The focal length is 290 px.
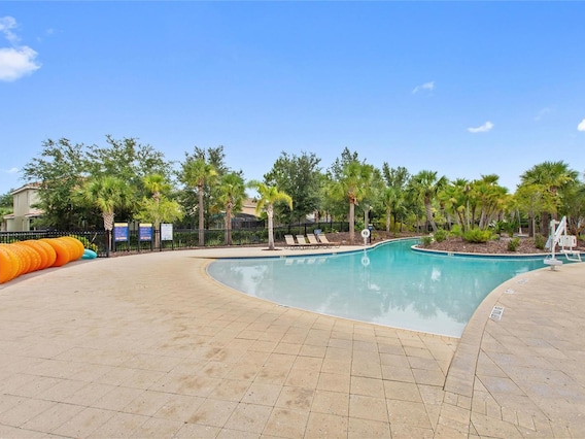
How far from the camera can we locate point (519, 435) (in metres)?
1.72

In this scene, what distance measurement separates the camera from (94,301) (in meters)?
4.98

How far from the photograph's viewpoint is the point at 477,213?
21.3 m

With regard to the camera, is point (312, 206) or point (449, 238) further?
point (312, 206)

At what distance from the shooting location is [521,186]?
1765 centimetres

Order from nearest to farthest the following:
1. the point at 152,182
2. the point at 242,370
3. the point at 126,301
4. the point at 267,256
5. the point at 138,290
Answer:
the point at 242,370, the point at 126,301, the point at 138,290, the point at 267,256, the point at 152,182

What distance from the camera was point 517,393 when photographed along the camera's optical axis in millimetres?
2173

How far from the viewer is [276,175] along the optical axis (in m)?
23.3

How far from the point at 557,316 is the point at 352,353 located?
3.39m

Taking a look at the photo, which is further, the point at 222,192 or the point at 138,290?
the point at 222,192

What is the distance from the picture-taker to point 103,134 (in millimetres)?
18988

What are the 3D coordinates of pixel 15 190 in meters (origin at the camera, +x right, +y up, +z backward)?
(-22.44, 2.40, -23.69)

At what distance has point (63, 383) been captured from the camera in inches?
92.3

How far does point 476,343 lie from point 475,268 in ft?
30.2

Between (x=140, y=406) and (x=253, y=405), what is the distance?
0.79m

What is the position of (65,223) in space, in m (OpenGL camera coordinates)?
(-13.51, -0.21, -17.34)

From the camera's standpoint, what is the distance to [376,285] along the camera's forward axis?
7.81 meters

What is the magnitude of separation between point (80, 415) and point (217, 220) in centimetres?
2259

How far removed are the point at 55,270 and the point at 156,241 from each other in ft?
27.2

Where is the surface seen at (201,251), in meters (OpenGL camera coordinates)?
(-4.65, -1.65, -14.79)

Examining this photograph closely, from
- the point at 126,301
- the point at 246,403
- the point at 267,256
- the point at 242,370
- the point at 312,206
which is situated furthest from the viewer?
the point at 312,206

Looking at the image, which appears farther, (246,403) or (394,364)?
(394,364)

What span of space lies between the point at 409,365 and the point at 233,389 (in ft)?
5.23
